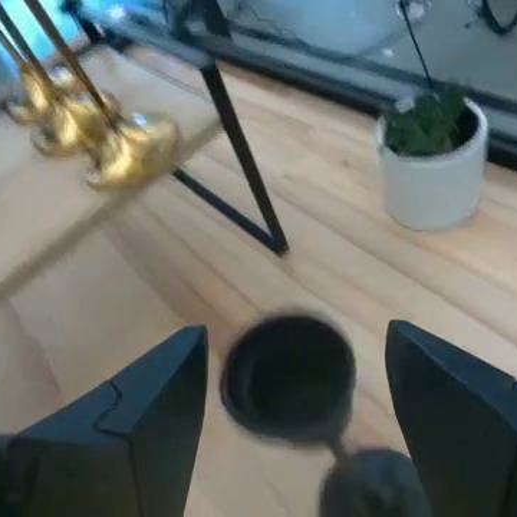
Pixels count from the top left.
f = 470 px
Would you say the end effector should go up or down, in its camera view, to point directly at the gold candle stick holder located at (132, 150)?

In my own camera frame, to point at the gold candle stick holder located at (132, 150) I have to go up.

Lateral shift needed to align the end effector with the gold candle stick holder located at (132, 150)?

The lateral shift required before the jaws line up with the gold candle stick holder located at (132, 150) is 3.4in to the left.

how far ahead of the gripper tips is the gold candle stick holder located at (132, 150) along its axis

The remaining forward travel before the fingers are even with the gold candle stick holder located at (132, 150) is 7.2in.

